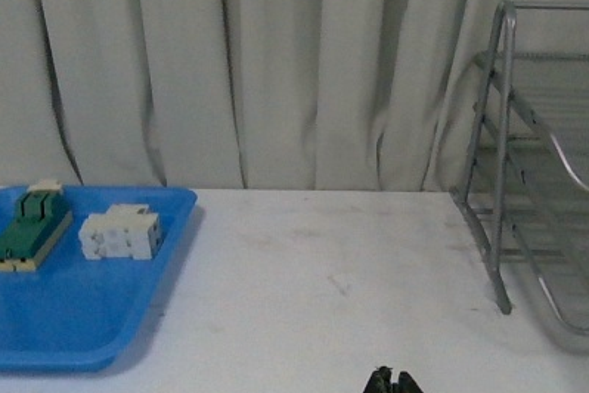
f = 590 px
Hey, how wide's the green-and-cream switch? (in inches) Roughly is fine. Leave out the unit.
2

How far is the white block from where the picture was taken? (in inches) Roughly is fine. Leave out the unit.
25

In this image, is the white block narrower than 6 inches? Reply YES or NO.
YES

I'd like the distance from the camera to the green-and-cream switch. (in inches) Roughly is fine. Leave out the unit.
25

